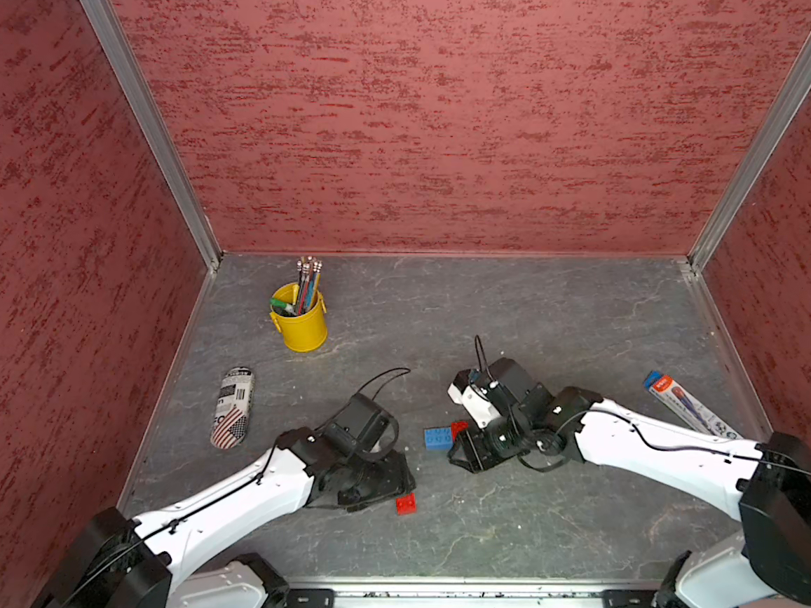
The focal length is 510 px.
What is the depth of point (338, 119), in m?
0.99
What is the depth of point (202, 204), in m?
1.15
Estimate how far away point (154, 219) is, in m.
1.01
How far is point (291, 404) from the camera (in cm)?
98.5
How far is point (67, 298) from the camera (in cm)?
77.5
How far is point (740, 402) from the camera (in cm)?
103.4
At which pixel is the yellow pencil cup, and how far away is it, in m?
(307, 331), 1.036 m
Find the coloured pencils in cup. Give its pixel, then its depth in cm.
(310, 268), 97.0 cm
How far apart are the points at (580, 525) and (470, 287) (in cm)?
55.0
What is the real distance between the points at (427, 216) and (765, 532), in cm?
88.0
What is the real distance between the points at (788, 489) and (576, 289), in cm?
71.5
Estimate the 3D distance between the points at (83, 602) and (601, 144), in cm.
103.1
